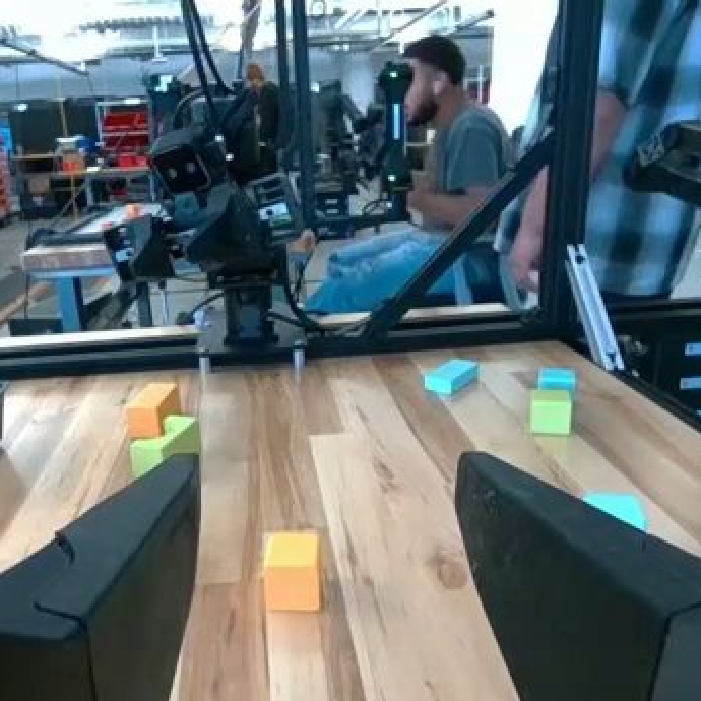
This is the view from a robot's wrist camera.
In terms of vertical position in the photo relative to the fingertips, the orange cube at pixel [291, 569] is further down.
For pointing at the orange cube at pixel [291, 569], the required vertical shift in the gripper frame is down.
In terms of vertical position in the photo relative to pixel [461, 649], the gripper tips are further up.
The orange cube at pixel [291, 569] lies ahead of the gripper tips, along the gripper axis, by 20.2 cm.
